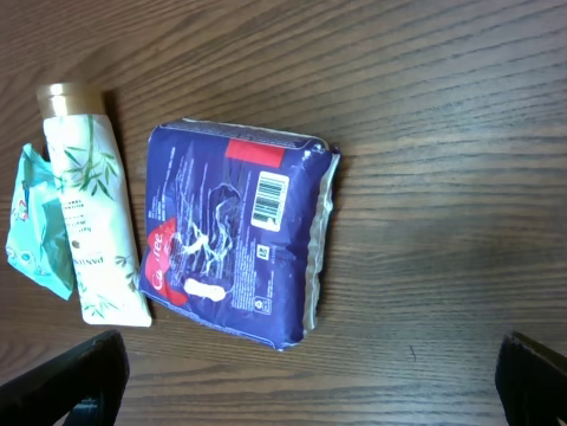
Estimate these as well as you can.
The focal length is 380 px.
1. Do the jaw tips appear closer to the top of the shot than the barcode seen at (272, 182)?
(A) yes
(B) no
B
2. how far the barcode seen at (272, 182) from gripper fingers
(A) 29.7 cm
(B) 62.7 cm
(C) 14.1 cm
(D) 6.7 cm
C
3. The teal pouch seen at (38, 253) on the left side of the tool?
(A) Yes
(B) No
A
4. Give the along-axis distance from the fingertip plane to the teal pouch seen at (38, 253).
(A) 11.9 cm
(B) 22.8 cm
B
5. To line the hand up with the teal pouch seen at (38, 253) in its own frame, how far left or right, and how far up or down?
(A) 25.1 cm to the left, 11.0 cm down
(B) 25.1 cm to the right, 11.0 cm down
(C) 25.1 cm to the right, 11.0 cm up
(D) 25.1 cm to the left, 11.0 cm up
A
